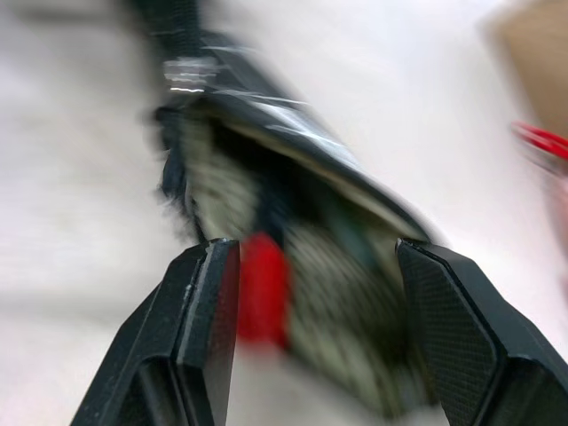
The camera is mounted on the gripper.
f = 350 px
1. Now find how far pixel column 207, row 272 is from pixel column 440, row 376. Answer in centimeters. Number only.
5.6
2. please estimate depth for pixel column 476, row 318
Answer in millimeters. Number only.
65
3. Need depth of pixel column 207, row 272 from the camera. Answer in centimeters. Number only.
7.4
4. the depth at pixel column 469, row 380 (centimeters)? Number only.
6.6
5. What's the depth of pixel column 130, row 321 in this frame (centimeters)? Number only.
6.4
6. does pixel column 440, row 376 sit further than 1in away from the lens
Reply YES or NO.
YES
